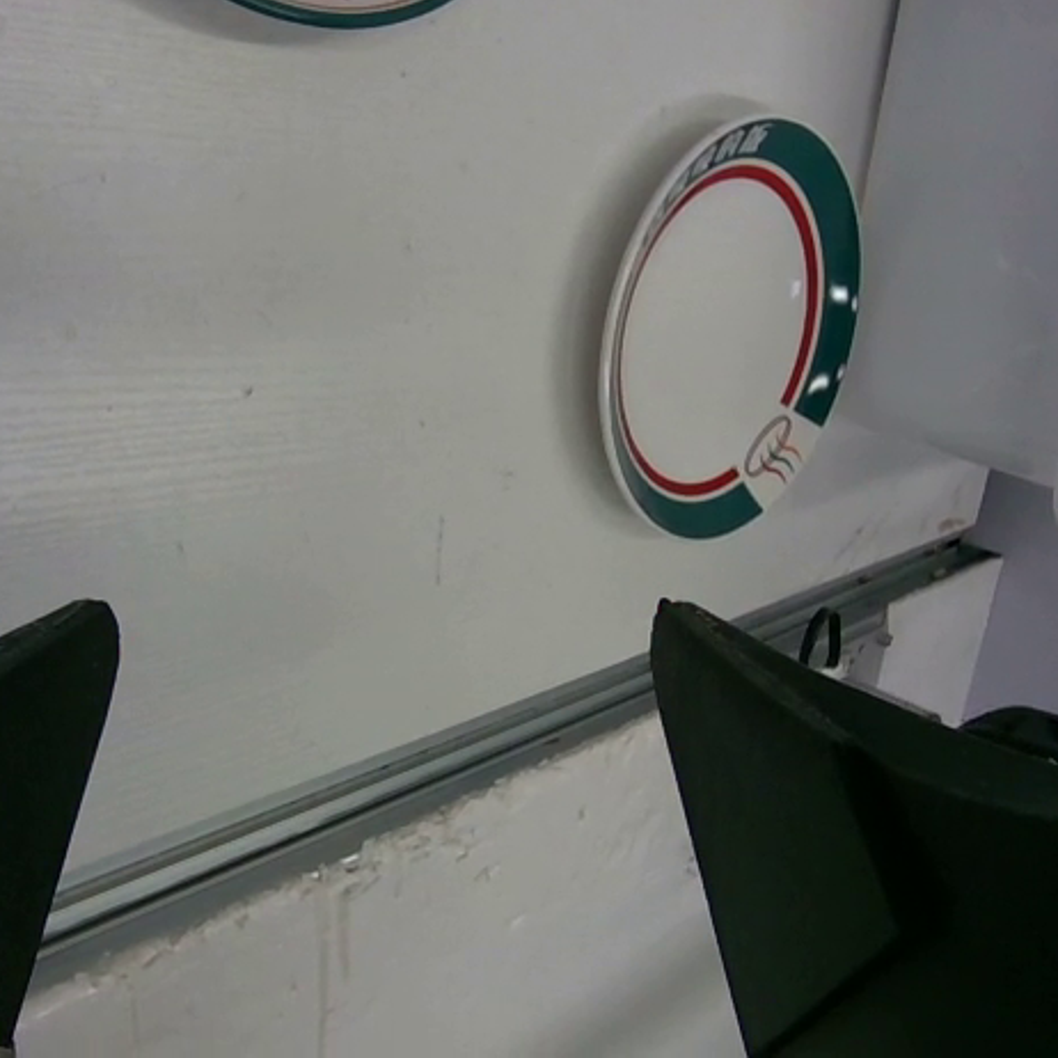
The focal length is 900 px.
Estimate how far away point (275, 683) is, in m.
0.337
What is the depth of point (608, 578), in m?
0.444
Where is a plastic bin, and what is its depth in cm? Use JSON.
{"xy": [1001, 204], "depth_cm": 41.3}
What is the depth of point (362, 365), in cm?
31.9
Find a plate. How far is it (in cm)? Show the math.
Pixel: (733, 312)
Opposite edges: (678, 533), (781, 120)
Size in the image = √((781 − 678)² + (533 − 120)²) = 426 px
True size ≈ 19.2 cm
Distance = focal length × true size ÷ size in the image = 900 × 19.2 ÷ 426 = 40.6 cm
